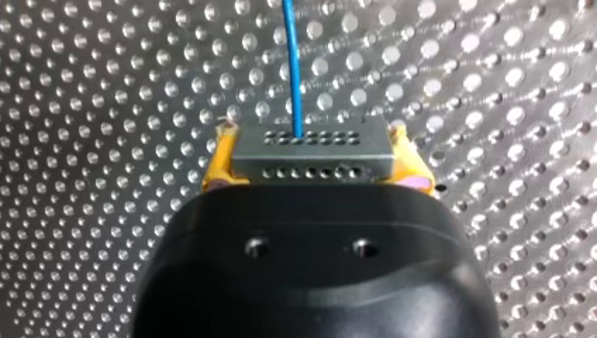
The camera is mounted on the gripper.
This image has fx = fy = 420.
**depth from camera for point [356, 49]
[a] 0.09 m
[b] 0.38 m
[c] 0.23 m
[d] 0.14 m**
[c]

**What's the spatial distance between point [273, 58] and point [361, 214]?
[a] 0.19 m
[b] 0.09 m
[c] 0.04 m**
[a]

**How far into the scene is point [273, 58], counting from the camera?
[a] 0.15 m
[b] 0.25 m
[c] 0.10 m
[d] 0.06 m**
[b]

